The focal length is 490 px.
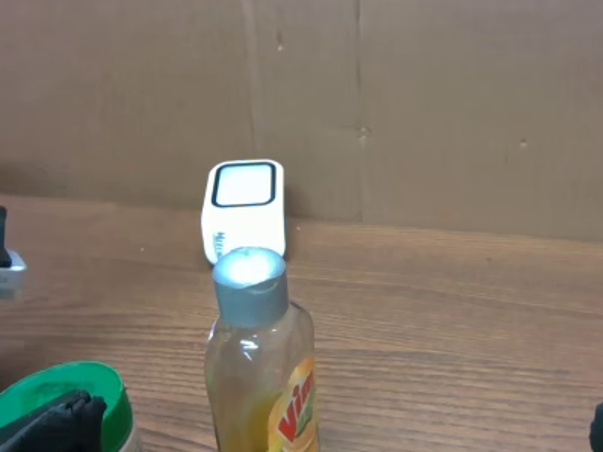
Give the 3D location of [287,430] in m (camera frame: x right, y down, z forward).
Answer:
(-0.006, 0.094, 0.226)

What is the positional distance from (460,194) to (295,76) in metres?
0.251

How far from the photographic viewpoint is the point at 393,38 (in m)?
0.553

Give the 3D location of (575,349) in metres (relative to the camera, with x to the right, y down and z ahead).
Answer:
(0.228, 0.103, 0.381)

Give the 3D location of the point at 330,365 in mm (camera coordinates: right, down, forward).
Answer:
(24, 112, 393)

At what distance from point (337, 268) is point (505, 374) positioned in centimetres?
22.5

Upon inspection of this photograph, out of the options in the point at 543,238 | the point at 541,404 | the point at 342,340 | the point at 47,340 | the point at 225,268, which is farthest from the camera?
the point at 543,238

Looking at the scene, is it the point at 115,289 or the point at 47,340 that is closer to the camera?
the point at 47,340

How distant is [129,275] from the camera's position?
56.4 centimetres

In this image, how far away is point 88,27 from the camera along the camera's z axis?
706 mm

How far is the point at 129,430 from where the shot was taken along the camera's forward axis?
267 mm

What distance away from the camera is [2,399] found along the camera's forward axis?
0.264 meters

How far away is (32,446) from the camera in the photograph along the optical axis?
0.260ft

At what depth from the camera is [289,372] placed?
218 millimetres

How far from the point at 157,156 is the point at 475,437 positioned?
23.37 inches

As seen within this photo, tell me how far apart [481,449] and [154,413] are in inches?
9.03

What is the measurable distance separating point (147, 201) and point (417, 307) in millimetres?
491

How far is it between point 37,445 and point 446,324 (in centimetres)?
39.3

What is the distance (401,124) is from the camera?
1.931ft

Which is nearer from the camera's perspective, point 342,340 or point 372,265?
point 342,340

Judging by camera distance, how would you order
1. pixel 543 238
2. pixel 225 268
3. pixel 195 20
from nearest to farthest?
1. pixel 225 268
2. pixel 543 238
3. pixel 195 20

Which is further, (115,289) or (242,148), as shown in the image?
(242,148)

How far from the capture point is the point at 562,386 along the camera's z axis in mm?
345
